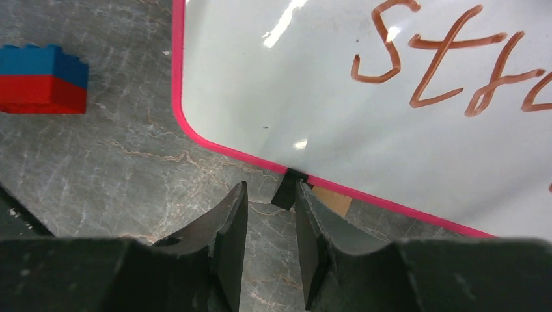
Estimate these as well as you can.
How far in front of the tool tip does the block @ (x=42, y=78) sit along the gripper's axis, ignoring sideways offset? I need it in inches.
The approach-axis offset between the TCP and the block @ (x=42, y=78) is 3.0 in.
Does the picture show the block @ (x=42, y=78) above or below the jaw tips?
The block @ (x=42, y=78) appears above the jaw tips in the picture.
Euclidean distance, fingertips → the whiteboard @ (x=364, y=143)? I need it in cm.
The gap between the jaw tips and the whiteboard @ (x=364, y=143) is about 5.3 cm.
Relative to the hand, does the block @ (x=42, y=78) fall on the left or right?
Measured against the claw, the block @ (x=42, y=78) lies left.
